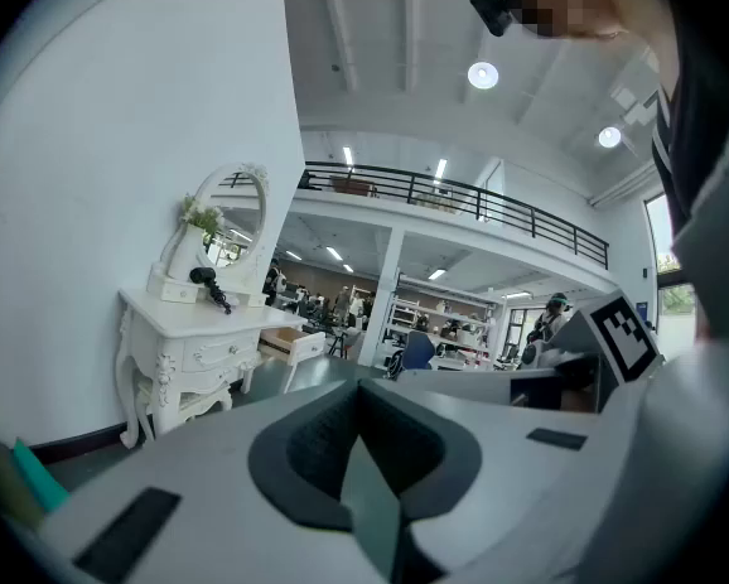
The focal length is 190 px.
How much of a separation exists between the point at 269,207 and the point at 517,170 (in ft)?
17.05

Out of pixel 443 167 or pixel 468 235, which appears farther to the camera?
pixel 443 167

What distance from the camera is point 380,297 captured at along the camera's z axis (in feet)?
9.86

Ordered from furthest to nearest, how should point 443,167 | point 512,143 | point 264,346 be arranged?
point 443,167 → point 512,143 → point 264,346

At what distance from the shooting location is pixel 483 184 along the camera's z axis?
4081 mm

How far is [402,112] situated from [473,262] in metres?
3.52

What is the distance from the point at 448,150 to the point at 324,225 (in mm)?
3417

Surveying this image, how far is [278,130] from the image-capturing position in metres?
0.94

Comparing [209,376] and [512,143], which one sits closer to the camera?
[209,376]

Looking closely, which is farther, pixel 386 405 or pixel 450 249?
pixel 450 249

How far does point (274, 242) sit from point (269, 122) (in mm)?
839

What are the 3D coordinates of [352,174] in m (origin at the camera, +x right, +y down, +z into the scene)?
(-0.227, -2.382, 3.438)

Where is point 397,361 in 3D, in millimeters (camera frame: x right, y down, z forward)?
(488, 1013, 2681)

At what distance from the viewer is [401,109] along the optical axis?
2.93 metres

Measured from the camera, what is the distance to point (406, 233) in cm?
308.0

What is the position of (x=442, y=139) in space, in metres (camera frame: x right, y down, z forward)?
(1.716, -3.250, 3.223)

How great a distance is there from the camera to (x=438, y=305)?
313.9cm

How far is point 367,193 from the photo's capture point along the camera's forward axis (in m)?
3.37

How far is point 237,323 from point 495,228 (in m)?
3.74

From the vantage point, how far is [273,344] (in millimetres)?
823

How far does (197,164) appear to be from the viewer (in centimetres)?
54.5

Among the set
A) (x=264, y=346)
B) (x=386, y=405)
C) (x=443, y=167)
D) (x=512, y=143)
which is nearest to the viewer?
(x=386, y=405)

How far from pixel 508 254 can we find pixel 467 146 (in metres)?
2.51
